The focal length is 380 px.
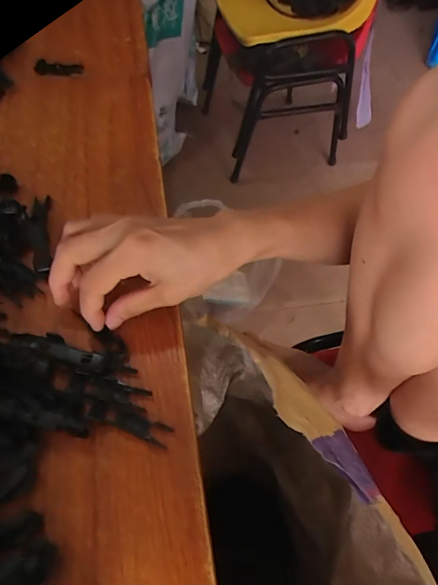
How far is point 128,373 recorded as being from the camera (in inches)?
10.47

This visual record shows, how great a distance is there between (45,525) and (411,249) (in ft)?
0.834

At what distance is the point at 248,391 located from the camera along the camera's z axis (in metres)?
0.421

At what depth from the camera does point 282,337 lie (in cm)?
100.5

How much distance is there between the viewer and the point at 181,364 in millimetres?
274

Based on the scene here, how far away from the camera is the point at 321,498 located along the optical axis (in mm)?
392

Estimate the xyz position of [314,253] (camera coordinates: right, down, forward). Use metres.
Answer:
(0.083, -0.034, 0.334)

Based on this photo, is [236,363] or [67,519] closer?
[67,519]

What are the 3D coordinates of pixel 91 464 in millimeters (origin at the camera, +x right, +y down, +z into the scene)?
(-79, 107, 238)

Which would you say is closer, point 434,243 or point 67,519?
point 434,243

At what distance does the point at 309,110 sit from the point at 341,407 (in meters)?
0.967

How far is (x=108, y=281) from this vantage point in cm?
24.7

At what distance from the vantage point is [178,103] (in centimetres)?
143.6

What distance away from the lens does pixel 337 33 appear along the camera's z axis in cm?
97.2

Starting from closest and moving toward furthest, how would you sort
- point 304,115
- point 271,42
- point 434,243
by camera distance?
point 434,243 → point 271,42 → point 304,115

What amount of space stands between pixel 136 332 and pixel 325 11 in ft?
3.784

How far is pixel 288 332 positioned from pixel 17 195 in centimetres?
77.6

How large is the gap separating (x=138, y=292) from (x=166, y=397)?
0.244 feet

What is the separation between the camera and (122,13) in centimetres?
52.5

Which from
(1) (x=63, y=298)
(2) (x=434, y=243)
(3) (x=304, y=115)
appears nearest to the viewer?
(2) (x=434, y=243)

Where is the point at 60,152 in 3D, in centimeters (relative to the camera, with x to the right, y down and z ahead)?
(-15.5, -13.8, 37.6)

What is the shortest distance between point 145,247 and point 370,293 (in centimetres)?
14.9

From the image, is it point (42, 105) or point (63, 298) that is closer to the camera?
point (63, 298)
